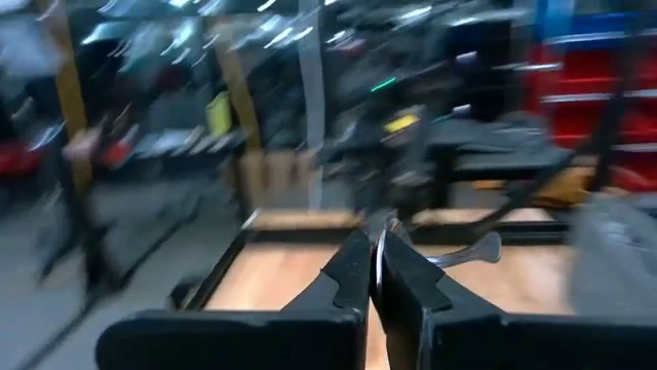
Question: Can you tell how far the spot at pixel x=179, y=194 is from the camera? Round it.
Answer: 332 cm.

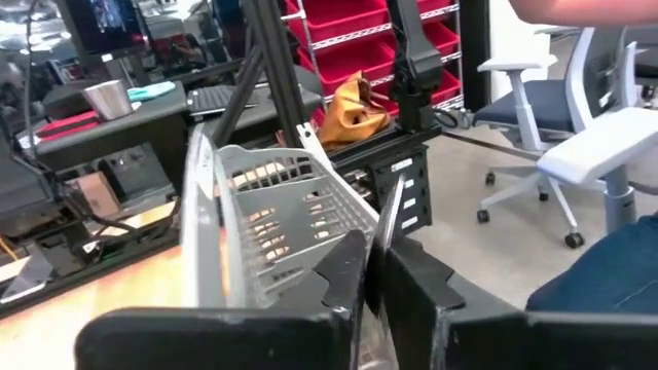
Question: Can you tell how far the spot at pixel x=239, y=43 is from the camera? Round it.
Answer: 321 cm.

